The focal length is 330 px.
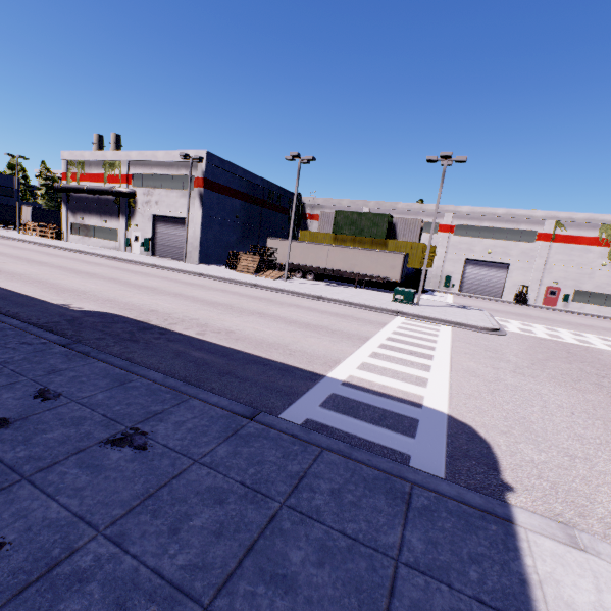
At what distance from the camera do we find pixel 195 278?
925 inches

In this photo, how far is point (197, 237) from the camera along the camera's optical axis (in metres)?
32.8

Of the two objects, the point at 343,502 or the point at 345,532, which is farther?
the point at 343,502

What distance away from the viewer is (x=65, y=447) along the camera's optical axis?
398cm

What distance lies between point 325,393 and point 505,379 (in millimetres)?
6240

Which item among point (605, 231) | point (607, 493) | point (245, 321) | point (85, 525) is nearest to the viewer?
point (85, 525)

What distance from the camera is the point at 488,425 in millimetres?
6815

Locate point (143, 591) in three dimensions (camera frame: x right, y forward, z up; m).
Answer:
(-1.28, 2.52, -2.25)

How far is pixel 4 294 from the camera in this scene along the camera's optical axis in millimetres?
11929

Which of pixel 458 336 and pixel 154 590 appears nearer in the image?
pixel 154 590

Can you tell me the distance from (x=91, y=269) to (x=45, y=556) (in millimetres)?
22358

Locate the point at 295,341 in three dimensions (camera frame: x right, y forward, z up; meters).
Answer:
(-0.36, 11.06, -1.22)

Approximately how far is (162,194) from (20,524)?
36612mm

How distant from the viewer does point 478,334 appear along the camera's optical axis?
17.0m

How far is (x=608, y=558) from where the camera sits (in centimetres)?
350

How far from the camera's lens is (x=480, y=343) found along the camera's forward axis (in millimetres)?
14832

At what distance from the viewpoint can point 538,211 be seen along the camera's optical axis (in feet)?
129

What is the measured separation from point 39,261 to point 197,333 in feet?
61.2

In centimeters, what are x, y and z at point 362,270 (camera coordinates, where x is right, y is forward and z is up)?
(572, 3323, 349)

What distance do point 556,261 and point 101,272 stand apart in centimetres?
4667

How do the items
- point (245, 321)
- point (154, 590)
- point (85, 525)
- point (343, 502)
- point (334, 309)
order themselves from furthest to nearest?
point (334, 309), point (245, 321), point (343, 502), point (85, 525), point (154, 590)

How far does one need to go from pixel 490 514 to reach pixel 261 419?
3258 millimetres

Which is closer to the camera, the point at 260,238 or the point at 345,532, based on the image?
the point at 345,532
